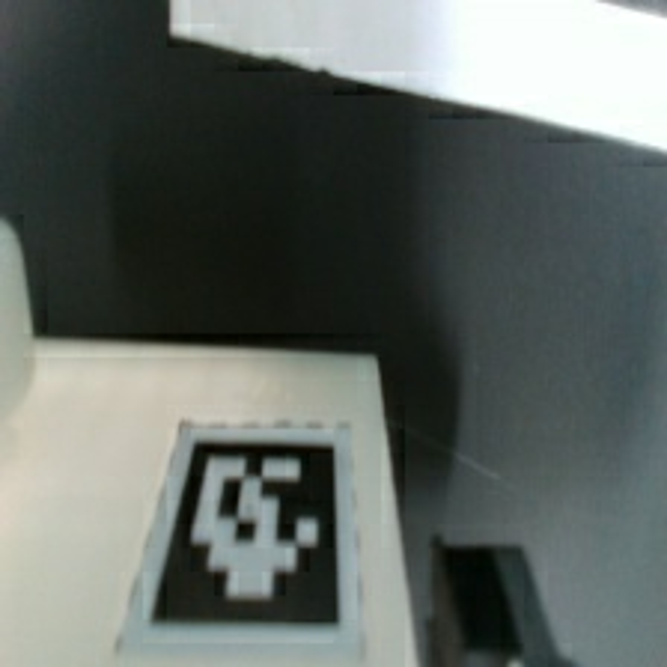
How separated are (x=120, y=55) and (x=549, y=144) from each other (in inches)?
2.65

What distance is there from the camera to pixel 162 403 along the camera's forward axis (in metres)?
0.066

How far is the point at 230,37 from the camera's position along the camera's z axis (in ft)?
0.223

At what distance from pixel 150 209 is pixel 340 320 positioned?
3.3 centimetres

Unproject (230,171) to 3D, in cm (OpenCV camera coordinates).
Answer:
(-1.7, -1.4, 7.5)

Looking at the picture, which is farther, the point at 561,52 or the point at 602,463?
the point at 602,463

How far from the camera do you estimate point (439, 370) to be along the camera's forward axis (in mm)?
84

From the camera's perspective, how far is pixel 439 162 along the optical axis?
7.6 centimetres

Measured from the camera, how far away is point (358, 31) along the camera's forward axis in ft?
0.222

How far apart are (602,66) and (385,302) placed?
0.038 meters

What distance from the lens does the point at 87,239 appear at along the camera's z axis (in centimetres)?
7.7

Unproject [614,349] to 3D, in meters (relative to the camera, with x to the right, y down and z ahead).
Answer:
(0.050, 0.002, 0.085)

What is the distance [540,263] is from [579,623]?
4.7 cm

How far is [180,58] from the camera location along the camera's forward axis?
0.071 meters

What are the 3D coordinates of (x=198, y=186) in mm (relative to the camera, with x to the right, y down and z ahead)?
(-23, -13, 76)

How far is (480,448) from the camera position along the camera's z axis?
88 millimetres

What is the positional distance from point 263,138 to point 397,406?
0.116 ft

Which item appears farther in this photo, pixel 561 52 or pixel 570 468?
pixel 570 468

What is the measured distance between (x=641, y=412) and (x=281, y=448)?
0.229 feet

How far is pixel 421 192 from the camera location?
77mm
